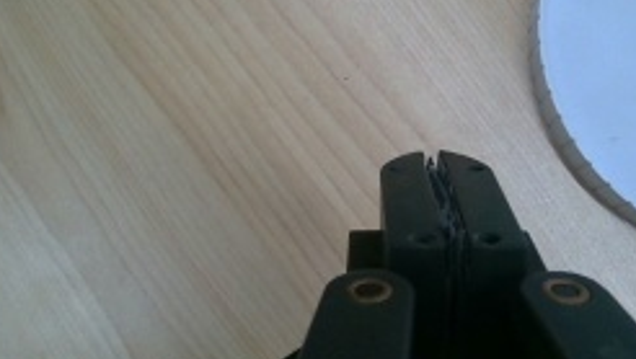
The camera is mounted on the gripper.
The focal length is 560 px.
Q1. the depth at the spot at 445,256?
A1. approximately 0.081m

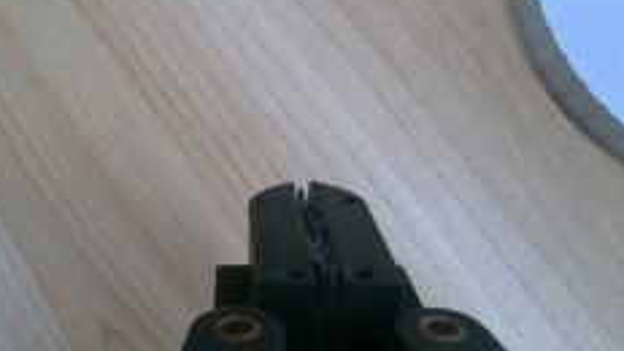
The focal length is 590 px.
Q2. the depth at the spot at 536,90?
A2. approximately 0.209m

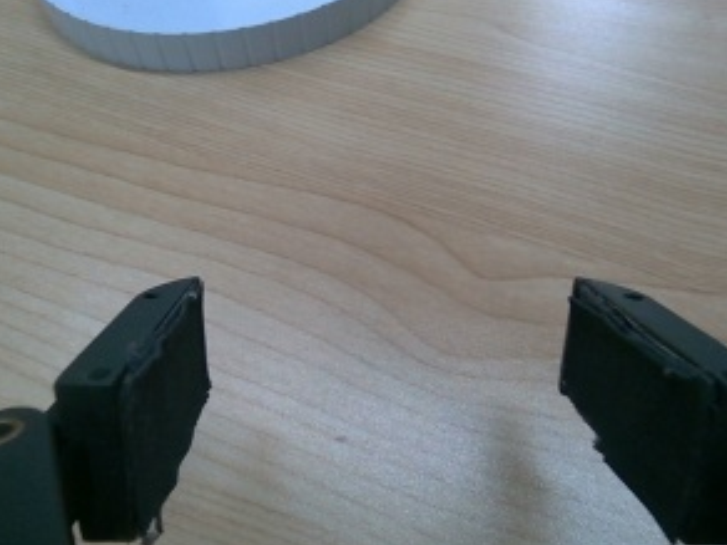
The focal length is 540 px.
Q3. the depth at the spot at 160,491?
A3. approximately 0.072m

